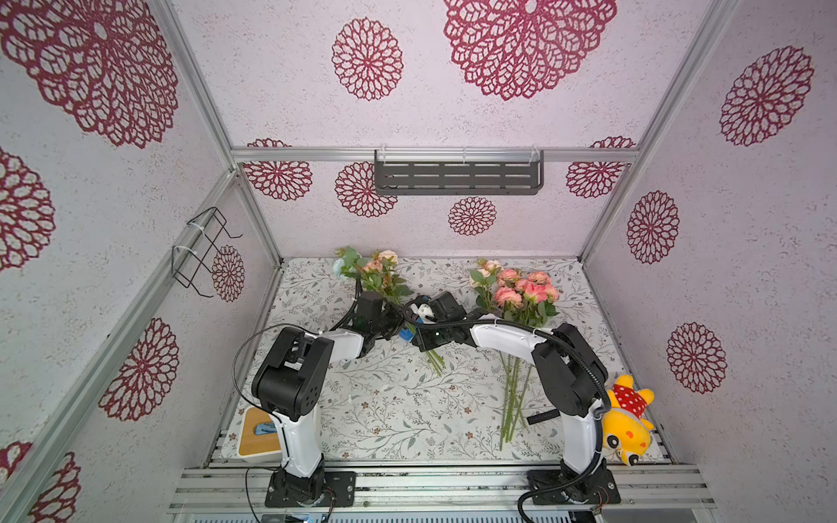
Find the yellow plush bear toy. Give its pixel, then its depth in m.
(629, 427), 0.781 m
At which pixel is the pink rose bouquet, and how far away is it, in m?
(509, 291), 1.062 m
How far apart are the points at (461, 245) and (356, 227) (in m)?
0.399
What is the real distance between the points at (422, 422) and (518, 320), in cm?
43.2
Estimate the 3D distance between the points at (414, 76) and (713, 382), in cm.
101.6
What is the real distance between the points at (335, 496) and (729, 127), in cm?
119.2
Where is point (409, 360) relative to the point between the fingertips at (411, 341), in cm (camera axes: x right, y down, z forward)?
-0.6, 6.0, 2.9
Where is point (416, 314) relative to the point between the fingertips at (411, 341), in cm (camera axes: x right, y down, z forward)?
1.4, -8.5, -5.4
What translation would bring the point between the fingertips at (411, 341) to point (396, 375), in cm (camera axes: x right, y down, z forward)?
-4.4, 9.7, -0.3
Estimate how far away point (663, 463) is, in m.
0.808
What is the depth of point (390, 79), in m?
0.812
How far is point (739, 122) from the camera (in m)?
0.683
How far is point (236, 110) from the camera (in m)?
0.869
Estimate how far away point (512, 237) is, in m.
1.217
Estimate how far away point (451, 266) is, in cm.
122.1
